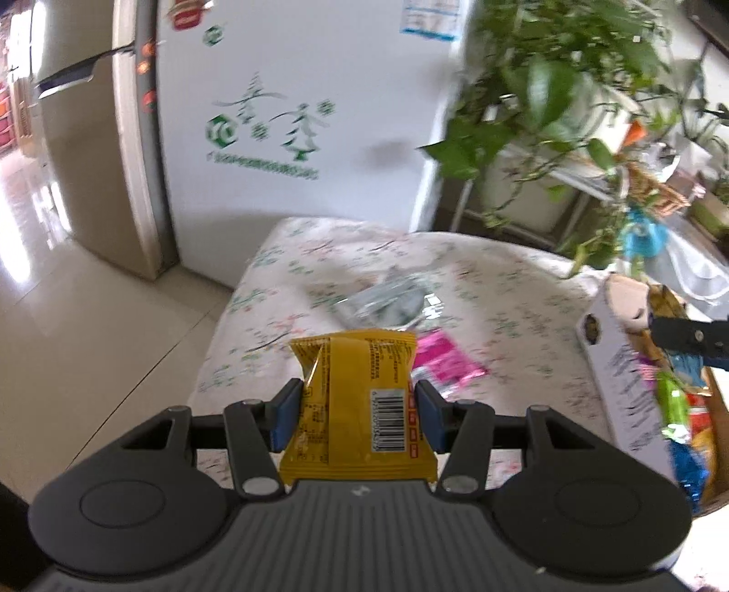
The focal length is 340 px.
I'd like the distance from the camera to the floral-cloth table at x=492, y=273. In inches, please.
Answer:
roughly 17.5 in
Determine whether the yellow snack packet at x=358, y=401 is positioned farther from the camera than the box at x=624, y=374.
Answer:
no
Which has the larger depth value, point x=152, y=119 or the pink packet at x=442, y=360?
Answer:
point x=152, y=119
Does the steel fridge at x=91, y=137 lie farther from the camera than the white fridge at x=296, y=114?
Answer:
yes
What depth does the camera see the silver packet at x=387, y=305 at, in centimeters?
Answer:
roughly 31.7 cm
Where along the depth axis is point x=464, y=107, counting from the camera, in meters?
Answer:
roughly 0.446 m
